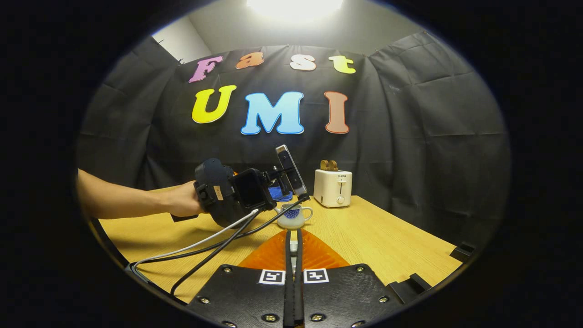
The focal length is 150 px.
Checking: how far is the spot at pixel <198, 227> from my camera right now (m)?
0.308 m
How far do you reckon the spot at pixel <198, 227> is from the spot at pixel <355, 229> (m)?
0.433 m
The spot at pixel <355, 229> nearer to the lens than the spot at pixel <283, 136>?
yes
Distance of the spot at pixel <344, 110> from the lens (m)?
0.785 m
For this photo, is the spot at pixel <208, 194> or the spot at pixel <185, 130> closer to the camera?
the spot at pixel <208, 194>
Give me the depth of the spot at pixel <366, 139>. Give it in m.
0.774 m
